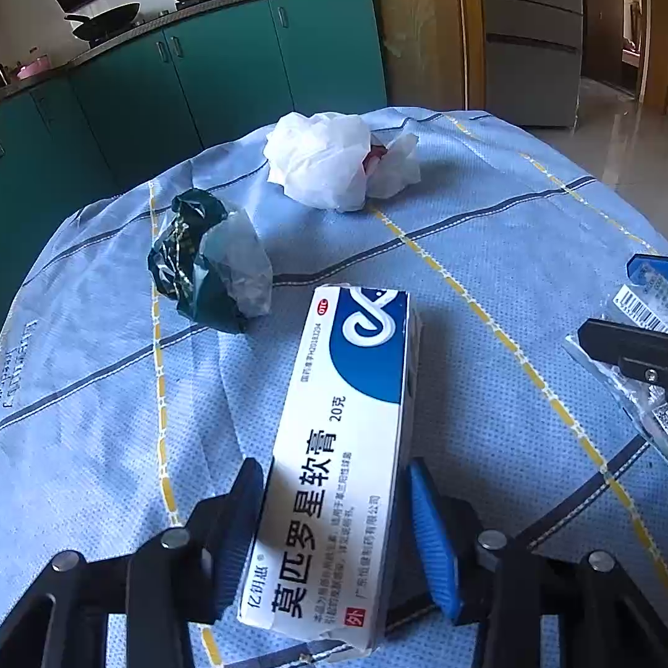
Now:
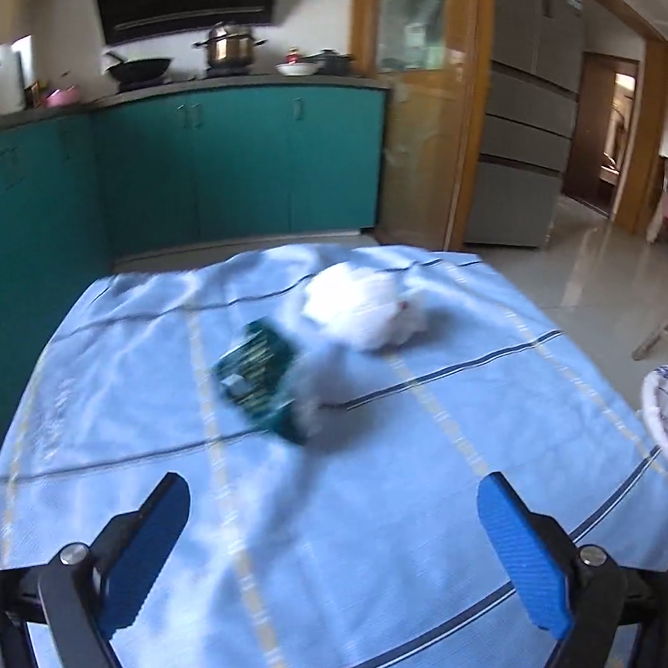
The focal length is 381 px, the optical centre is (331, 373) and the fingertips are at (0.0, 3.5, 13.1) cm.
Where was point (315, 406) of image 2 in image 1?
[268, 279]
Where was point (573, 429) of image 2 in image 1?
[627, 285]
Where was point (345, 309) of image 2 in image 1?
[303, 161]
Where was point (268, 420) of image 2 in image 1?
[198, 304]
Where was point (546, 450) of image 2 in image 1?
[595, 310]
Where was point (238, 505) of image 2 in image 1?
[173, 418]
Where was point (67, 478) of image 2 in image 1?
[23, 421]
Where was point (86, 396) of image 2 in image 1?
[46, 330]
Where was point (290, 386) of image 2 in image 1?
[209, 255]
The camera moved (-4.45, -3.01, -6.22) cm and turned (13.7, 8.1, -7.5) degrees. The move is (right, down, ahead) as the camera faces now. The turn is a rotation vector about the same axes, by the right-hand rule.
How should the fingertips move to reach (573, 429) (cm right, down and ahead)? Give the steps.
Same point in image 1: (627, 285)
Lens distortion: too large to triangulate
Depth by eye ~ 25.7 cm
Right of the camera ~ 19.3 cm
Down from the camera ~ 4.5 cm
Offset = (right, down, depth) - fingertips = (19.3, 4.5, 25.7) - (0.0, 3.5, 13.1) = (19.3, 1.0, 12.6) cm
Would closing now pinch that exact spot? no
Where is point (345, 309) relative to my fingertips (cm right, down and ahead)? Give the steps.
Same point in image 1: (303, 161)
Lens distortion: large, but it mostly cancels out here
With the camera's turn undone = (303, 161) rotated by (-13.7, -8.1, 7.5) degrees = (273, 261)
Disparity in x = 273 - 345 = -72 px
Pixels from centre = 273 - 331 = -58 px
Depth = (focal length * move right - pixels from centre * move ahead) / disparity = (381 * (-4.45) - (-58) * (-6.22)) / (-72) = (-1695.45 - 360.76) / (-72) = -2056.21 / (-72) = 28.6 cm
Right of the camera = (x - centre x) * depth / focal length = (345 - 331) * 28.6 / 381 = 1.1 cm
Down from the camera = (y - centre y) * depth / focal length = (309 - 373) * 28.6 / 381 = -4.8 cm
Offset = (right, down, depth) - fingertips = (1.1, -4.8, 28.6) - (0.0, 3.5, 13.1) = (1.1, -8.3, 15.5) cm
Would closing now pinch that exact spot? no
